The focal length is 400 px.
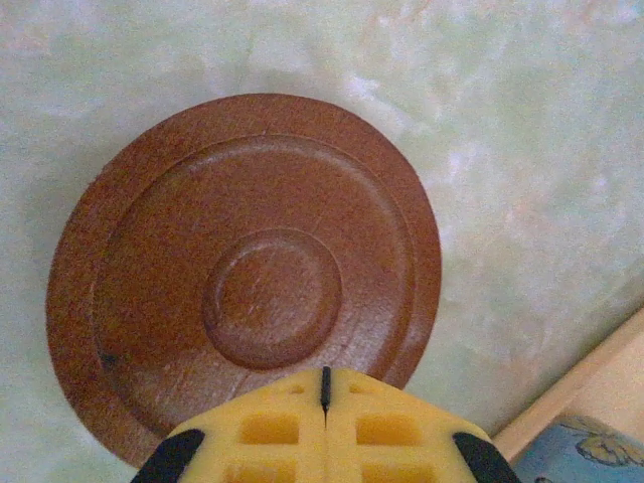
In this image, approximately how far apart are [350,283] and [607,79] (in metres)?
0.143

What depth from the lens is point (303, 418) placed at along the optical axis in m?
0.065

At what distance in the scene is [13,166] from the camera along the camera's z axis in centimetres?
8.8

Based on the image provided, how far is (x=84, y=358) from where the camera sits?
0.296ft

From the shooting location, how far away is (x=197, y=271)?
0.101 metres

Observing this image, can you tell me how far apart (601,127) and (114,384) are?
0.203m

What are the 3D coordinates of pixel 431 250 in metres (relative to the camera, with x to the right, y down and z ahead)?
(0.036, 0.003, 0.129)

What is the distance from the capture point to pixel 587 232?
17.5 cm

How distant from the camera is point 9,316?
0.301ft

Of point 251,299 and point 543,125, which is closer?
point 251,299

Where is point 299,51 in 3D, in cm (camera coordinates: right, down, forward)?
(-0.6, -5.3, 11.0)

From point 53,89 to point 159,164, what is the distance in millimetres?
29

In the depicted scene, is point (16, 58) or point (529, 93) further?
point (529, 93)

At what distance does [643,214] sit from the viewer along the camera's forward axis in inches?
7.50

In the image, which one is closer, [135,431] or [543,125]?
[135,431]

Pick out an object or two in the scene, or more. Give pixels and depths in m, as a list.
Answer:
- brown coaster (247,277): 0.108 m

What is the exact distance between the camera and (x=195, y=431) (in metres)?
0.062

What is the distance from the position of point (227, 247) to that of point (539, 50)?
13.5 centimetres
